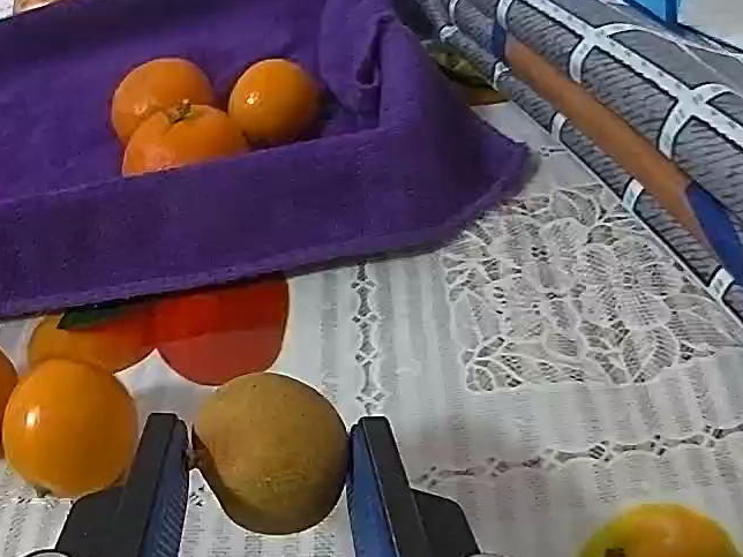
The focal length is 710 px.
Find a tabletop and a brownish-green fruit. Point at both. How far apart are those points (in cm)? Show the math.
Tabletop: at (543, 349), depth ≈ 17.2 cm
Brownish-green fruit: at (272, 471), depth ≈ 10.9 cm
Offset in the image plane ≈ 7.1 cm
Depth offset = 17.2 - 10.9 = 6.3 cm
Straight-line distance = √(offset in the image plane² + depth offset²) = √(7.1² + 6.3²) = 9.5 cm
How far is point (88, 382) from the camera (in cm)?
16.2
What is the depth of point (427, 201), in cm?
20.2
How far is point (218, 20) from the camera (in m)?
0.36
